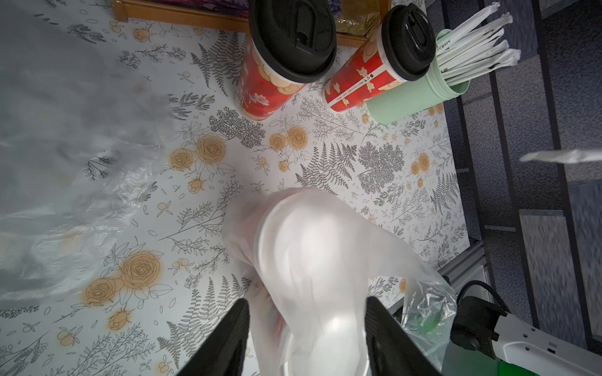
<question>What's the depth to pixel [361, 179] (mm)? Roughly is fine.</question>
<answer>447 millimeters</answer>
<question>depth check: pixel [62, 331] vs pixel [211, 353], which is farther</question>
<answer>pixel [62, 331]</answer>
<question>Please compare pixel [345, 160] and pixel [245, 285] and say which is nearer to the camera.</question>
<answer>pixel [245, 285]</answer>
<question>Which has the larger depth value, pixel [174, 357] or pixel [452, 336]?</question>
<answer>pixel [452, 336]</answer>
